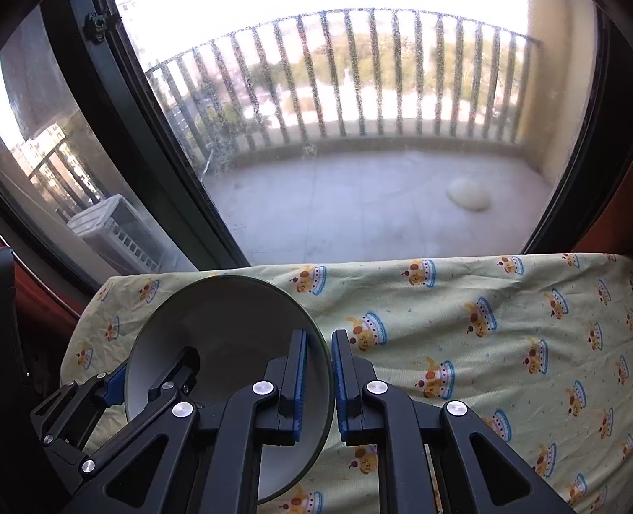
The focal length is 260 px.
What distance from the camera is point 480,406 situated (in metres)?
0.16

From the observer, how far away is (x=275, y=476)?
0.08 m

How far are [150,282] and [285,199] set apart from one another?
284 millimetres

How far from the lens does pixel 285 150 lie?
1.306 ft

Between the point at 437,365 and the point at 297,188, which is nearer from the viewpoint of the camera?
the point at 437,365

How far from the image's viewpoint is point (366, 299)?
24.8 cm

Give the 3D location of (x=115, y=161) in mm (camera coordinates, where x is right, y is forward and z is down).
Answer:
(-313, 292, -156)

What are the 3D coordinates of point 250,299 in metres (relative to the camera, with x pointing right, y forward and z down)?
(-0.035, 0.134, 0.023)

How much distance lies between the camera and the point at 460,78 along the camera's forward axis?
266 mm

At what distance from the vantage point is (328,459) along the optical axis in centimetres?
16.5

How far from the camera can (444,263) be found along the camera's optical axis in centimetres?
25.4

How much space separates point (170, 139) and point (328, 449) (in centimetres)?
46.8

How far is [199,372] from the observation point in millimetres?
143

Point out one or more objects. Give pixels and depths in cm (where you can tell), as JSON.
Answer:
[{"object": "tablecloth-covered table", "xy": [508, 342], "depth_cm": 19.0}, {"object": "large window", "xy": [361, 153]}]

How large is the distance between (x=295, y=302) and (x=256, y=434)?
6.8cm

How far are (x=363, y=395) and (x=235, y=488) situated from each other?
5.0cm

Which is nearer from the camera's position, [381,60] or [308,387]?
[308,387]

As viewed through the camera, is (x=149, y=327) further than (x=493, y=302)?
No
